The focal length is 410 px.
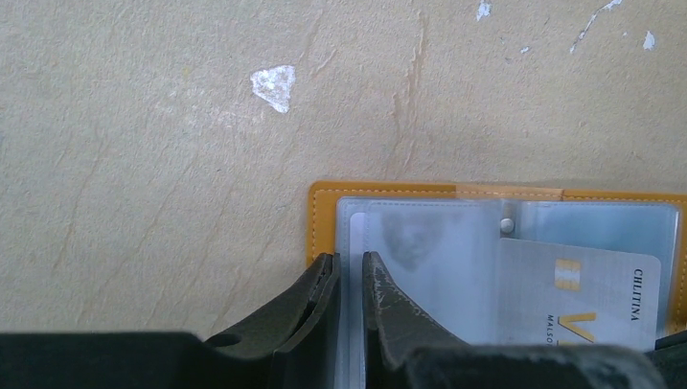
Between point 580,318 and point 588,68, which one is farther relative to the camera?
point 588,68

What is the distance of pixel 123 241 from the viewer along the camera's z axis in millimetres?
160

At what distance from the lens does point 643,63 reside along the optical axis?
0.519 feet

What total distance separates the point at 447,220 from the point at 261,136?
0.252 ft

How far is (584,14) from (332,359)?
159 millimetres

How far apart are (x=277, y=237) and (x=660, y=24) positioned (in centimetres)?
17.6

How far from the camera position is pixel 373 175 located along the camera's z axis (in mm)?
160

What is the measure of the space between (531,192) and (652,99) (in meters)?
0.064

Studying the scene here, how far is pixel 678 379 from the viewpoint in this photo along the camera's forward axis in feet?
0.385

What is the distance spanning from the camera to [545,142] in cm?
16.1

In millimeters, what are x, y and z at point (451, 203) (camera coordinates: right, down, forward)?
(41, 3, 152)

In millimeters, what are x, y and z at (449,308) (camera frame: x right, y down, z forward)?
(40, 43, 153)

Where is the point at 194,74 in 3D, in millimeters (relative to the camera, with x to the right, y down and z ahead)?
(-54, -44, 154)

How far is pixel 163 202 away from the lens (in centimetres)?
15.9

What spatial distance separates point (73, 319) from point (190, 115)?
0.090 metres

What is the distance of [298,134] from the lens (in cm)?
15.7

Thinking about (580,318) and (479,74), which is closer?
(580,318)

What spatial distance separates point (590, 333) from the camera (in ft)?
0.420

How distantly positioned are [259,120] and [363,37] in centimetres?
5.0

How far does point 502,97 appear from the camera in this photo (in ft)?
0.519
